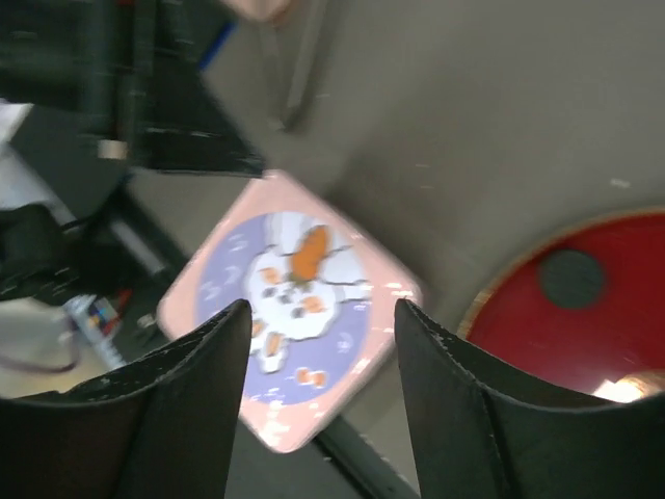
Question: Sideways distance, fingertips to the black round?
Answer: Right 18.6 cm.

Question: Find the depth of the red plate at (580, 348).
Answer: 31.1 cm.

Question: Robot self-check: advance 15 cm in gripper direction; still short of the black round? Answer yes or no.
Answer: No.

Question: how far sideways is the red plate from the tool tip
Answer: Right 19.5 cm.

